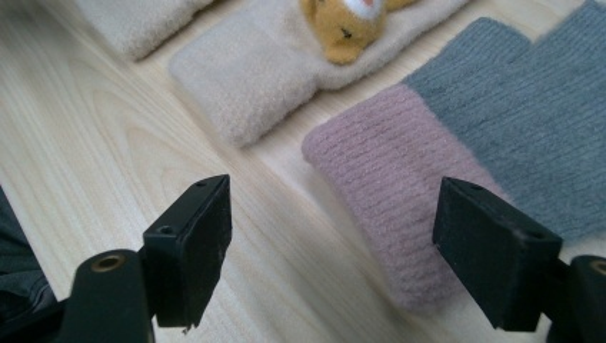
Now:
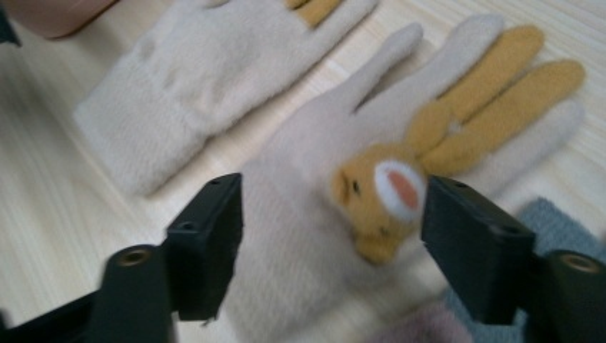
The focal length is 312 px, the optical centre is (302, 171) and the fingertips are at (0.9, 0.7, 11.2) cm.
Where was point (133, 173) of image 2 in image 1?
[126, 30]
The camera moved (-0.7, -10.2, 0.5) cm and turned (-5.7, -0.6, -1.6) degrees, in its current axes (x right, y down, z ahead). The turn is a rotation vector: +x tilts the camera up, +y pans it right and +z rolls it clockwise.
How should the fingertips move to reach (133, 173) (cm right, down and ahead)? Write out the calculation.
Same point in image 1: (126, 30)
Lens distortion: small
Without the rotation = (126, 30) rotated by (5.7, 0.6, 1.6) degrees = (126, -13)
Disparity in y = -13 − 173 = -186 px
Pixels from centre = -13 − 171 = -184 px
Depth = (focal length × move down − pixels from centre × move ahead) / disparity = (312 × (-10.2) − (-184) × 0.5) / (-186) = (-3182.4 − (-92)) / (-186) = -3090.4 / (-186) = 16.6 cm
Right of the camera = (x − centre x) × depth / focal length = (133 − 302) × 16.6 / 312 = -9.0 cm
Down from the camera = (y − centre y) × depth / focal length = (173 − 171) × 16.6 / 312 = 0.1 cm
Offset = (right, down, depth) − fingertips = (-9.0, 0.1, 16.6) − (0.9, 0.7, 11.2) = (-9.9, -0.6, 5.4) cm
Would the fingertips close on that exact spot? no
